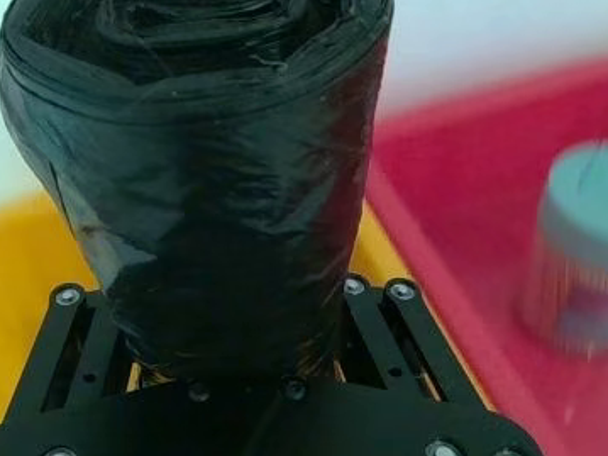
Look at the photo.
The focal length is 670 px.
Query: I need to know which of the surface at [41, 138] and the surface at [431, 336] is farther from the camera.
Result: The surface at [431, 336]
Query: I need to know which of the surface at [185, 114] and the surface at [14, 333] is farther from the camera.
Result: The surface at [14, 333]
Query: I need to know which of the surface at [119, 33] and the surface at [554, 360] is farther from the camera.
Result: The surface at [554, 360]
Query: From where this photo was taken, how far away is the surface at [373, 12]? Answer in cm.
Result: About 8.6cm
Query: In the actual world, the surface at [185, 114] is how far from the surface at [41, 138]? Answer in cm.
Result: About 2.1cm
